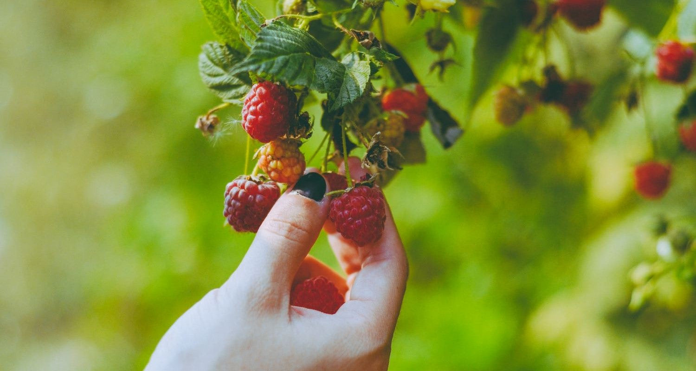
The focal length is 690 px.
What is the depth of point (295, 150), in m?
0.262
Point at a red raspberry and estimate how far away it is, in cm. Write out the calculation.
Position in the image: (268, 111)
Edges: (256, 139), (279, 84)
Span in pixels = sqrt((279 - 256)**2 + (139 - 84)**2) = 60 px
Real span ~ 2.1 cm
Distance from the camera = focal length * real span / span in pixels = 690 * 2.1 / 60 = 24.1 cm
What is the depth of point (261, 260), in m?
0.259
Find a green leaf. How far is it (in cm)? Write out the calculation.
Position in the image: (306, 63)
Edges: (254, 45), (365, 86)
Span in pixels = sqrt((365 - 254)**2 + (86 - 45)**2) = 118 px
Real span ~ 4.0 cm
Distance from the camera = focal length * real span / span in pixels = 690 * 4.0 / 118 = 23.4 cm
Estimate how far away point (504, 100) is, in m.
0.359
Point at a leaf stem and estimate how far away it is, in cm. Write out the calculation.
Position in the image: (346, 156)
Edges: (342, 123), (349, 187)
Span in pixels = sqrt((349 - 342)**2 + (187 - 123)**2) = 64 px
Real span ~ 2.4 cm
Distance from the camera = focal length * real span / span in pixels = 690 * 2.4 / 64 = 25.9 cm
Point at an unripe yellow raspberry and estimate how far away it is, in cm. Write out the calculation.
Position in the image: (282, 161)
Edges: (261, 147), (301, 174)
Span in pixels = sqrt((301 - 261)**2 + (174 - 147)**2) = 48 px
Real span ~ 1.8 cm
Distance from the camera = focal length * real span / span in pixels = 690 * 1.8 / 48 = 25.9 cm
